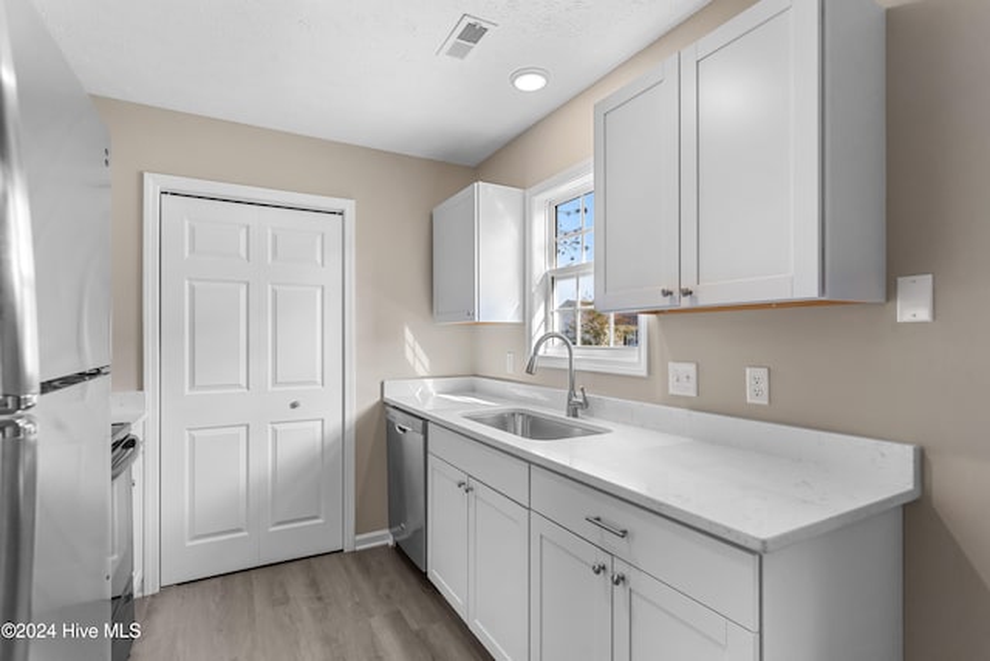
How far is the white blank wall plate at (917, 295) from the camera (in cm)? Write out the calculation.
Edge pixels: (914, 275), (914, 322)
True size: about 12.1 cm
Size in pixels = 322 - 275 = 47 px
Focal length: about 510 px
Depth = focal length * true size / size in pixels = 510 * 12.1 / 47 = 131.3 cm
